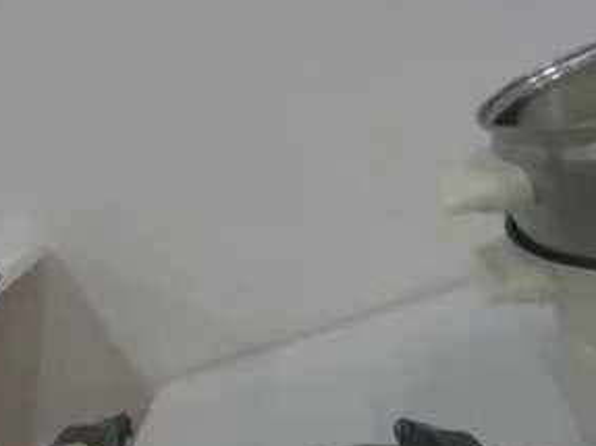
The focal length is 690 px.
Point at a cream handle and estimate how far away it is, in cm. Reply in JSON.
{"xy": [489, 185], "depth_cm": 36.8}
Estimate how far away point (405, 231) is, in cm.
71.6
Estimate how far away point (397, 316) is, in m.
0.71
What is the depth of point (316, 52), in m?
0.67
